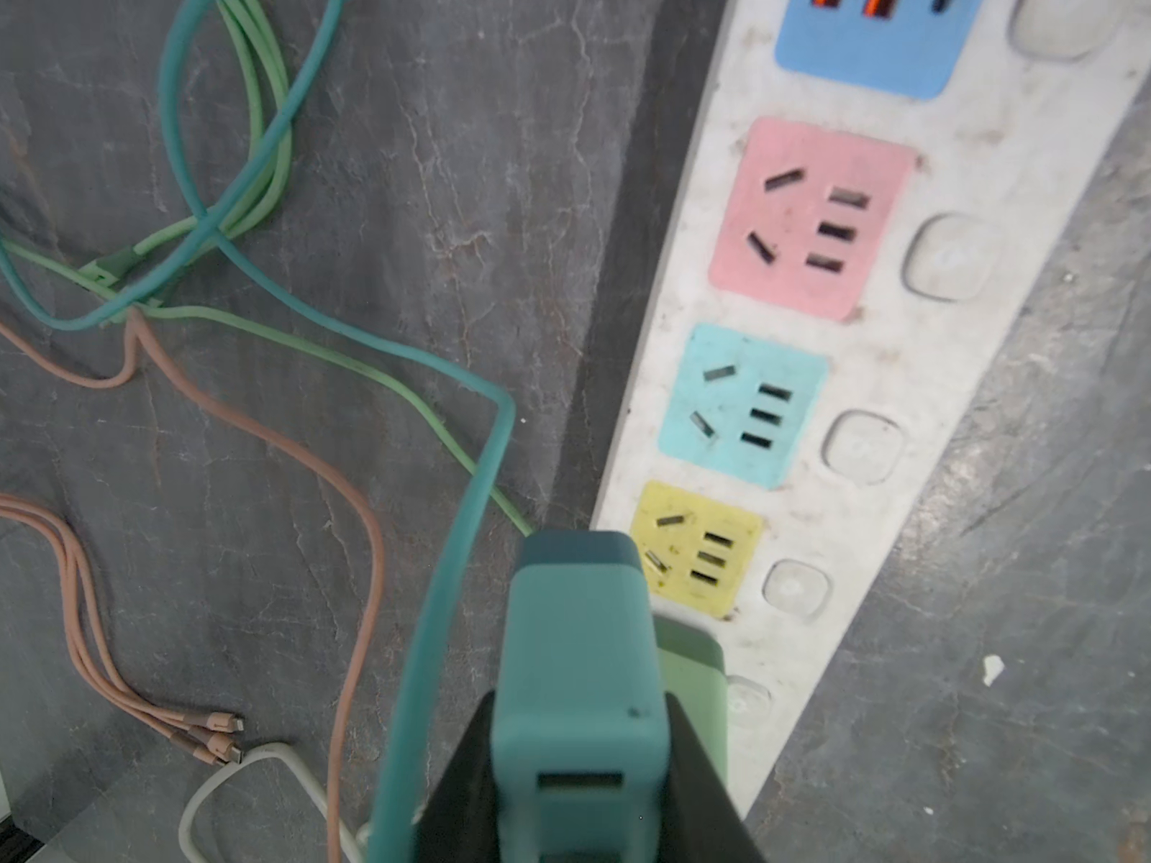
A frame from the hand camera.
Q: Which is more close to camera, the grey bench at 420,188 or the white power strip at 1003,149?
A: white power strip
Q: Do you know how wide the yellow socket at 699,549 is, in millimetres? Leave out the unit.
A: 34
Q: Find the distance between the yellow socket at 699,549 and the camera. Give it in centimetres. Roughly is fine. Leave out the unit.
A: 14
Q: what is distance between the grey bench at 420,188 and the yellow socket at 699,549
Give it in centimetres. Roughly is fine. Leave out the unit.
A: 14
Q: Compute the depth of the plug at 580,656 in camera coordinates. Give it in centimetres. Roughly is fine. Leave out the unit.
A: 8
